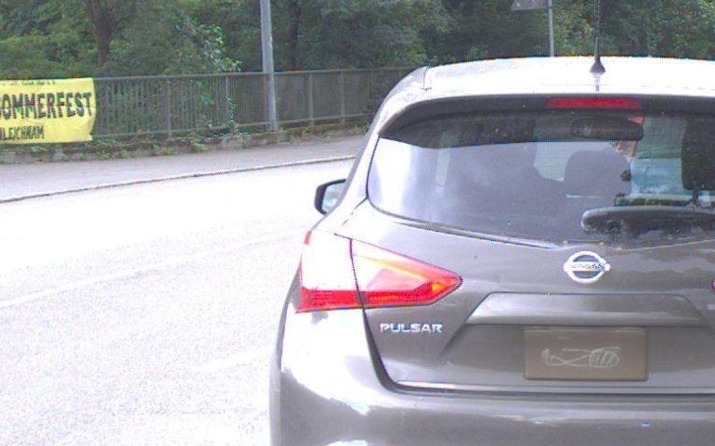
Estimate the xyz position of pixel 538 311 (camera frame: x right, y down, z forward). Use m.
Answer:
(0.46, 0.22, 8.19)

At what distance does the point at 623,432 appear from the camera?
319 inches

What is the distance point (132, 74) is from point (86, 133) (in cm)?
368

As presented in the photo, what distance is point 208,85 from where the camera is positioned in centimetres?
5011

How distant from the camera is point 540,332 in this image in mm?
8184

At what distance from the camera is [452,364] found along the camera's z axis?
8275mm

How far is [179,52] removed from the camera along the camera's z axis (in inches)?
1972

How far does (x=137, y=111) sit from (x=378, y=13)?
10.5 metres

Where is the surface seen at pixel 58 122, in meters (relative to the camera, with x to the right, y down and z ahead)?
(-4.33, -1.45, 46.24)

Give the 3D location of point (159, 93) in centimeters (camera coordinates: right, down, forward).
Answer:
(-310, -203, 4995)

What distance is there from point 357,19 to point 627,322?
174 ft

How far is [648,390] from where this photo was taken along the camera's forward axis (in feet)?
26.7

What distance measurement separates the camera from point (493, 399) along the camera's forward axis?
8.25m

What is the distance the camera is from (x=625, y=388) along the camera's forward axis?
26.9 ft

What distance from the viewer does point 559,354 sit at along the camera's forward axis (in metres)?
8.16
